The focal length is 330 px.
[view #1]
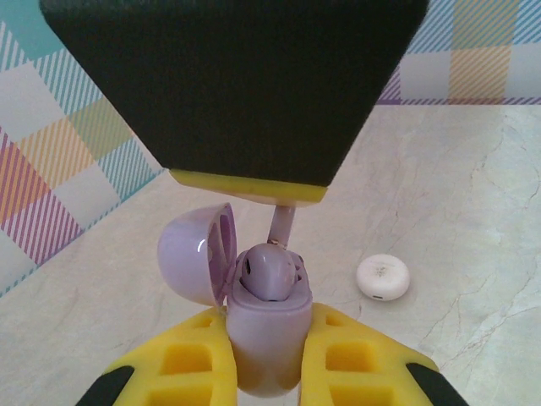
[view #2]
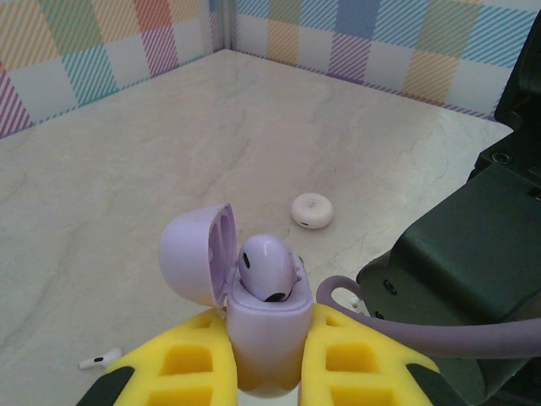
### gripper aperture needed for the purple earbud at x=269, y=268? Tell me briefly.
0.013 m or so.

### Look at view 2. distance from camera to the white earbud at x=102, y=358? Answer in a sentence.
I'd say 0.264 m.

